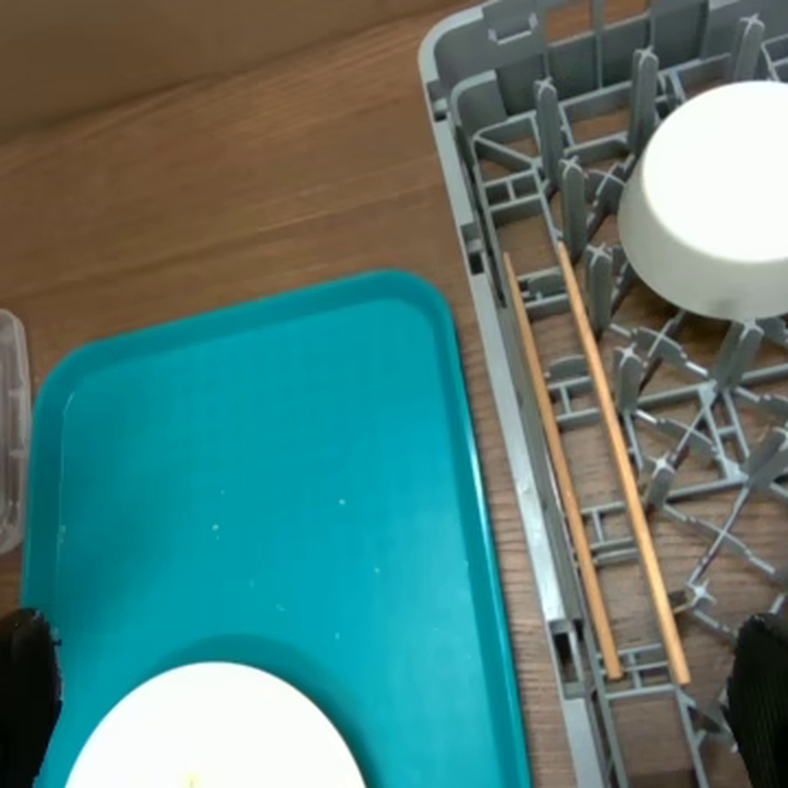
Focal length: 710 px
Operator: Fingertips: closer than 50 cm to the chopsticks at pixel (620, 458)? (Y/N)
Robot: Y
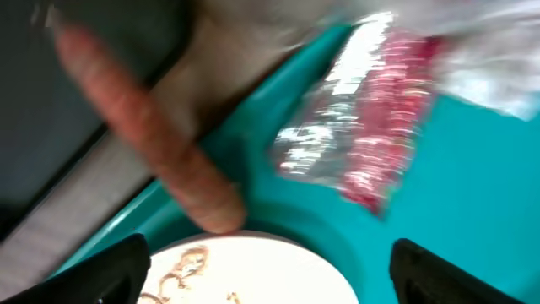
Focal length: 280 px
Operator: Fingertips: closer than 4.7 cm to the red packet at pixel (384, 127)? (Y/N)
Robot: N
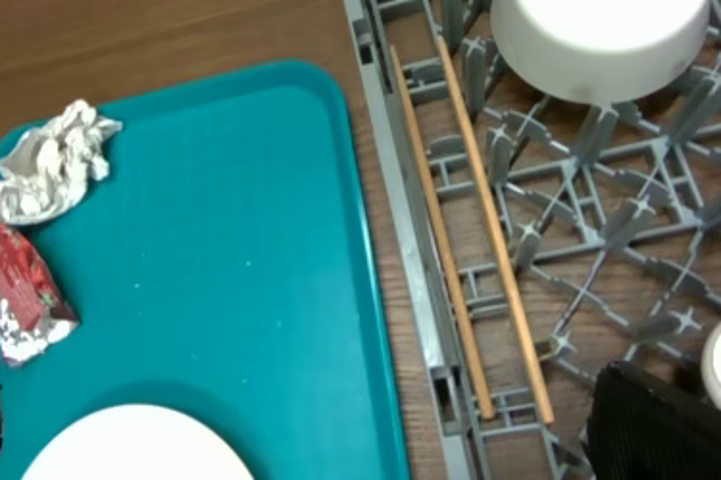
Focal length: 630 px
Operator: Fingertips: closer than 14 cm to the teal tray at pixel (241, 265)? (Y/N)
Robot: N
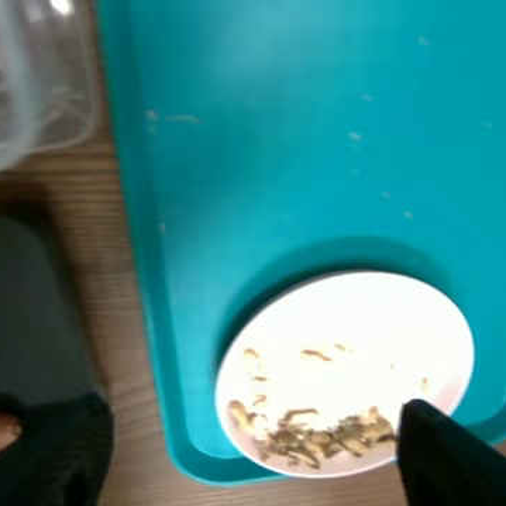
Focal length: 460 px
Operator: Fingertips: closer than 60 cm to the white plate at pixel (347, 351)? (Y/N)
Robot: Y
